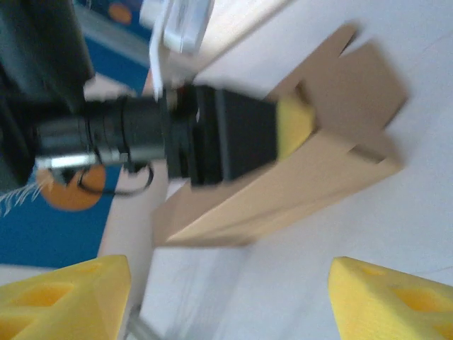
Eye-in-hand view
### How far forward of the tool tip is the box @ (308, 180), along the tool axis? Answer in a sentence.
Only counting the approach direction, the box @ (308, 180) is forward of the fingertip plane by 174 mm.

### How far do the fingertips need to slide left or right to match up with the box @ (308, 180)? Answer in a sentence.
The lateral shift required before the jaws line up with the box @ (308, 180) is 80 mm to the right.

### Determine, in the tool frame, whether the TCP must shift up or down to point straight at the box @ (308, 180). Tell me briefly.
It's down in the gripper's frame.

